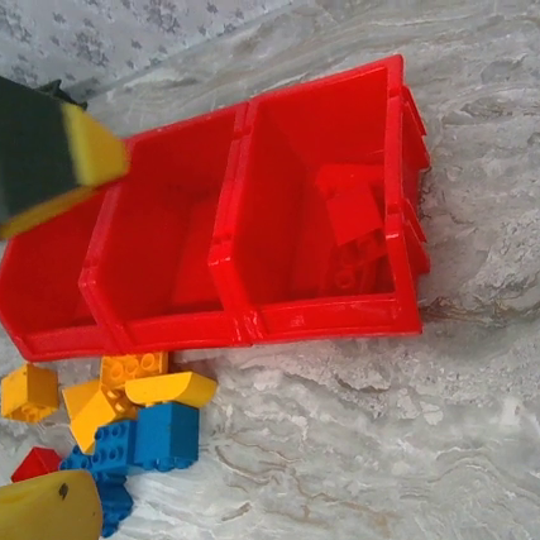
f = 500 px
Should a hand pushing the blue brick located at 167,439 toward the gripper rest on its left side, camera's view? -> Yes
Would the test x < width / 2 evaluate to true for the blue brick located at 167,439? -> Yes
